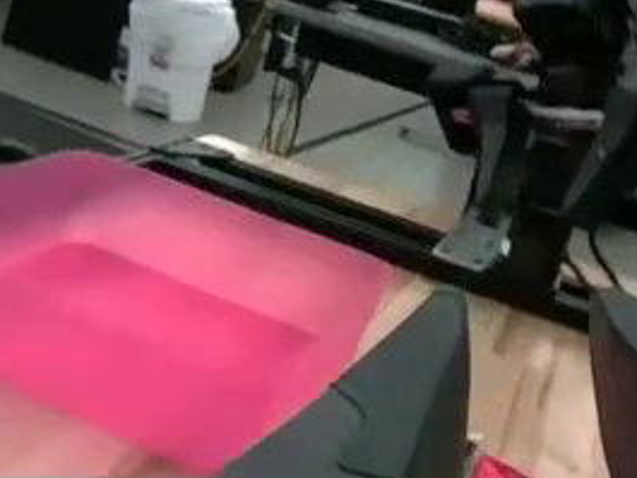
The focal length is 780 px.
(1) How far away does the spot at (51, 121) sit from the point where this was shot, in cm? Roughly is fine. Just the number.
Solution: 352
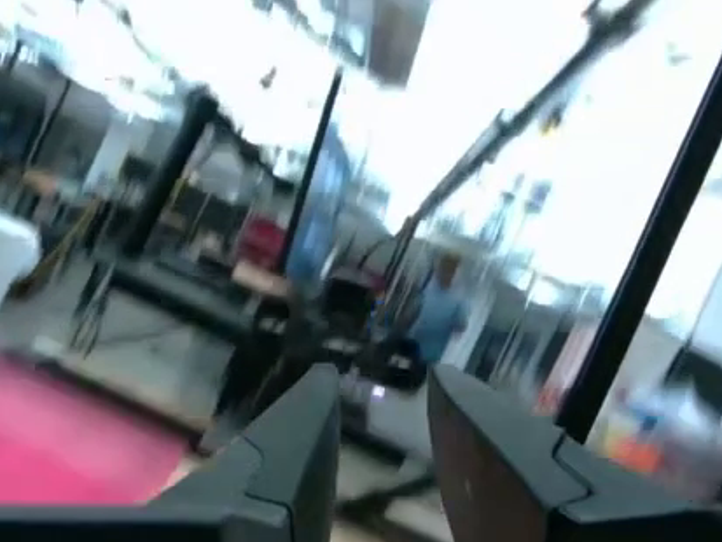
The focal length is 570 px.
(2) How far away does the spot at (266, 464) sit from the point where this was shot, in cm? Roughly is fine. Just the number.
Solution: 7
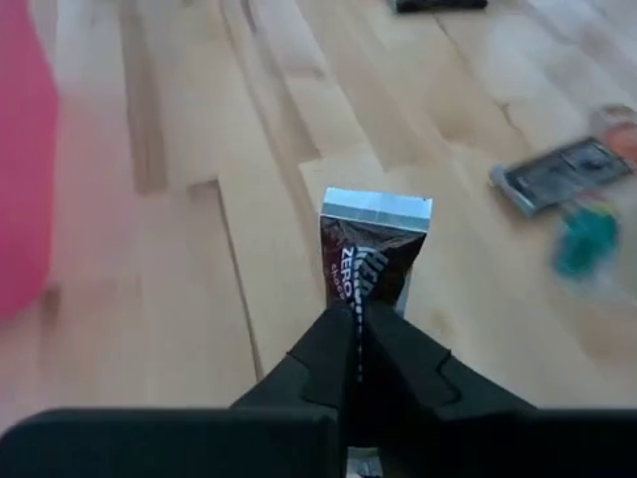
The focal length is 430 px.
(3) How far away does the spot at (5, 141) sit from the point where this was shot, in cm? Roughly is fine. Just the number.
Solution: 17
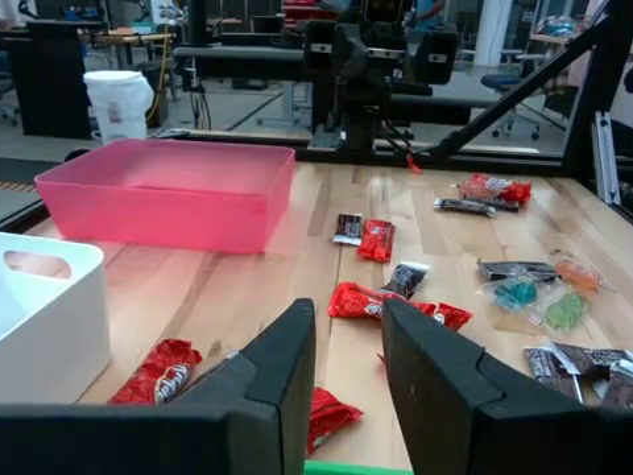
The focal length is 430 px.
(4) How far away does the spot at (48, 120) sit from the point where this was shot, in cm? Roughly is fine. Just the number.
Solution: 387
